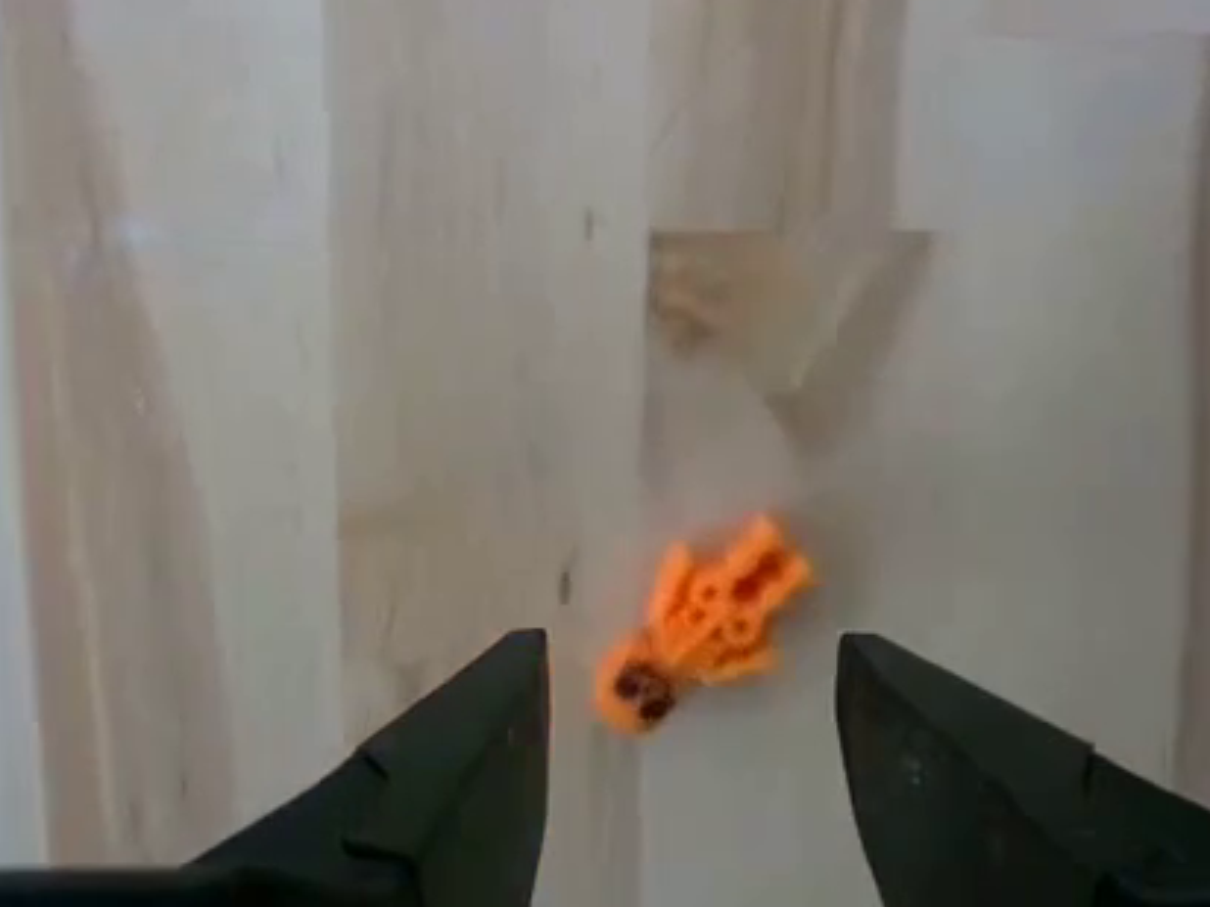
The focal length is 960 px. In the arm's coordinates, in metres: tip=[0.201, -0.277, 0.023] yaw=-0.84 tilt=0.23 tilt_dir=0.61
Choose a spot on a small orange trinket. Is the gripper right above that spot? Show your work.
Small orange trinket: at (706, 623)
Where the gripper would land: (682, 634)
Gap right in the image ≈ 0.003 m
Gap up in the image ≈ 0.002 m
Image right, in the arm's axes = (cos(yaw), sin(yaw)) = (cos(-0.84), sin(-0.84)) = (0.667, -0.745)
Image up, in the arm's axes = (-sin(yaw), cos(yaw)) = (0.745, 0.667)
Move = gap right × image right + gap up × image up = 0.003 × (0.667, -0.745) + 0.002 × (0.745, 0.667) = (0.003, -0.001) m
Target = tip + move = (0.201, -0.277) + (0.003, -0.001) = (0.204, -0.278) m
Distance to move = √(0.003² + (-0.001)²) = 0.003 m
Lined up (within 0.02 m)? 0.003 < 0.02, so yes
